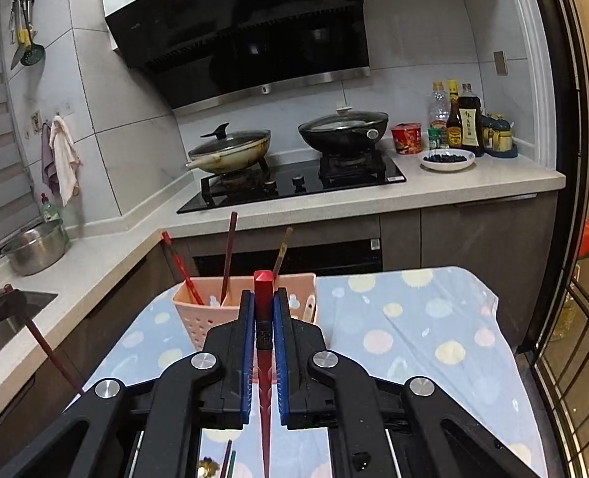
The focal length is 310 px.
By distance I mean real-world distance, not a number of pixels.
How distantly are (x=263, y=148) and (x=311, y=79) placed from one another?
1.235 feet

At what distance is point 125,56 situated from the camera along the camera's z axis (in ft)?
2.96

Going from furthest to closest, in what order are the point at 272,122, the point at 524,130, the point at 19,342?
the point at 272,122 → the point at 524,130 → the point at 19,342

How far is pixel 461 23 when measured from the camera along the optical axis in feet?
3.22

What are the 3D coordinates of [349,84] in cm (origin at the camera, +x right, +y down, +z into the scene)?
(24.6, -65.2, 120.0)

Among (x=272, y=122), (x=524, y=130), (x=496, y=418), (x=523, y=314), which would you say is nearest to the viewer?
(x=496, y=418)

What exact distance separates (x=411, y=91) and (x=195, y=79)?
93.2cm

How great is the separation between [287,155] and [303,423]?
1.36 meters

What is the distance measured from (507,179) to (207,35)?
1.07 metres

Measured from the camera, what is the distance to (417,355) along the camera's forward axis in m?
0.41

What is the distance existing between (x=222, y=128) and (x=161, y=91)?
410mm

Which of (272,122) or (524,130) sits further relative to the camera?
(272,122)

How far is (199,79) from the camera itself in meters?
1.14

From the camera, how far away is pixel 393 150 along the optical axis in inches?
48.65

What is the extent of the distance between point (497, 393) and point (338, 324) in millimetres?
284

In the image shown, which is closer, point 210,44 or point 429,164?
point 429,164

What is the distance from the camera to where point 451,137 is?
1.05 metres

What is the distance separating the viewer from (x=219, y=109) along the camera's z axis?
1309 mm

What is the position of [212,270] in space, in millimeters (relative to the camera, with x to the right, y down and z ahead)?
(-268, 105, 998)

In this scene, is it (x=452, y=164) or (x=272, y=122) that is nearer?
(x=452, y=164)

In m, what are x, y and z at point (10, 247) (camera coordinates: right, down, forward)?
(-0.986, 0.048, 0.747)

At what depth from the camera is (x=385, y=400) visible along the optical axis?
0.228 feet

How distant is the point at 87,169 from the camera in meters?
0.88
